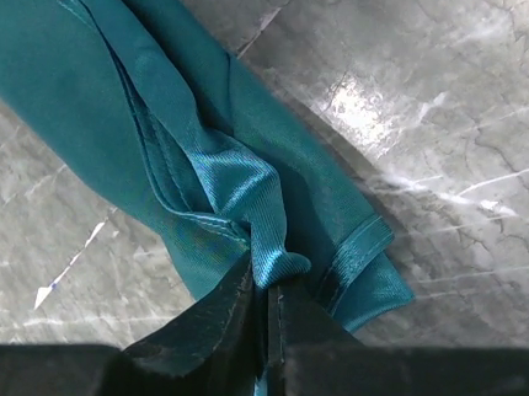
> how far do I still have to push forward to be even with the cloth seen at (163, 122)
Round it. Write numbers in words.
Three centimetres
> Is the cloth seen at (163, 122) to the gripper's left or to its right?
Left
